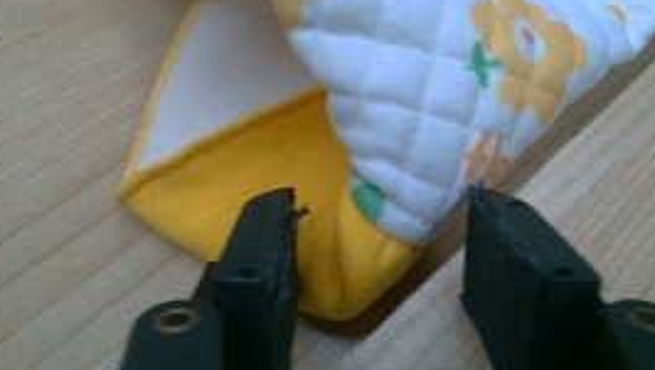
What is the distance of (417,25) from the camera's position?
97 mm

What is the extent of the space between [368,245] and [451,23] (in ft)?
0.143

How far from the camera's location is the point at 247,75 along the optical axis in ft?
0.422

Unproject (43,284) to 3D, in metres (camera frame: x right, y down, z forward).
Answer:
(-0.063, 0.022, 0.117)

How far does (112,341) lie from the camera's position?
11.1 centimetres

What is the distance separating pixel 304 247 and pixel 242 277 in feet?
0.085

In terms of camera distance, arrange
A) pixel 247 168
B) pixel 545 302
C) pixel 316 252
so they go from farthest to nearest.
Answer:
1. pixel 247 168
2. pixel 316 252
3. pixel 545 302

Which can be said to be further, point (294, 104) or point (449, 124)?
point (294, 104)

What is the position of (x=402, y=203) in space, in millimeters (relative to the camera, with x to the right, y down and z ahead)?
(14, 3, 97)

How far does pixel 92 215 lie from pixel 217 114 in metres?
0.038

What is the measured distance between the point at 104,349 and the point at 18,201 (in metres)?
0.045

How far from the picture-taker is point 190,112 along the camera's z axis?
0.416 feet

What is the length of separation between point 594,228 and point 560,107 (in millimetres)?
28

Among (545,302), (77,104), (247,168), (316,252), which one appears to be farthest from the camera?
(77,104)

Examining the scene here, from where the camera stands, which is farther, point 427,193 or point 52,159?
point 52,159

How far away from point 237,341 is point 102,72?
0.338 ft

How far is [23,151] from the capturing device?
0.440ft

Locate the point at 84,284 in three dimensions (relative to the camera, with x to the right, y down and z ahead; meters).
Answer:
(-0.054, 0.022, 0.117)

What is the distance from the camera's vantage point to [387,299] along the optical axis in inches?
4.43

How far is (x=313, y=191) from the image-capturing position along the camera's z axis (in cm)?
10.2

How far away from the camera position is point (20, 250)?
121 mm

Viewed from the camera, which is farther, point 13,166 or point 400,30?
point 13,166

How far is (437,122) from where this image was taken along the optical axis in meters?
0.097
